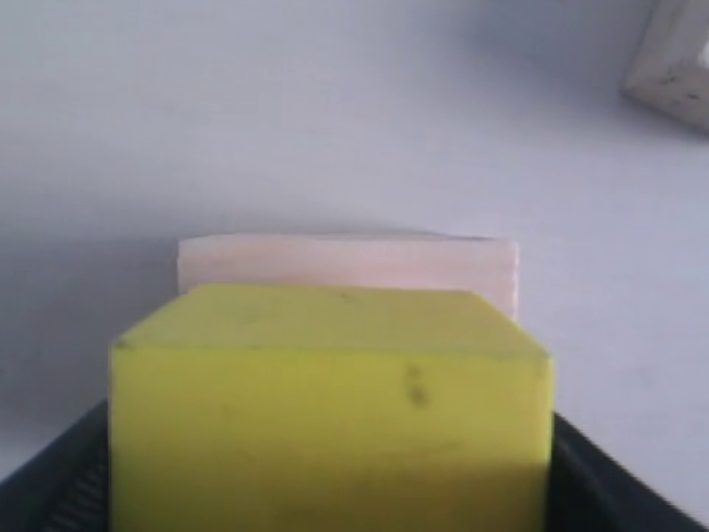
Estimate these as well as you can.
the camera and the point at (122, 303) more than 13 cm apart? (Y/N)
Y
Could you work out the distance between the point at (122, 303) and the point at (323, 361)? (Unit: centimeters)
16.2 cm
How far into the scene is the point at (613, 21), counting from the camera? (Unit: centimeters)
25.1 cm
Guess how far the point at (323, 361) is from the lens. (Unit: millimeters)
98 mm
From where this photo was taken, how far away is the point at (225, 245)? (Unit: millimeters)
170 mm
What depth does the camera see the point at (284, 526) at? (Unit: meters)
0.102 m
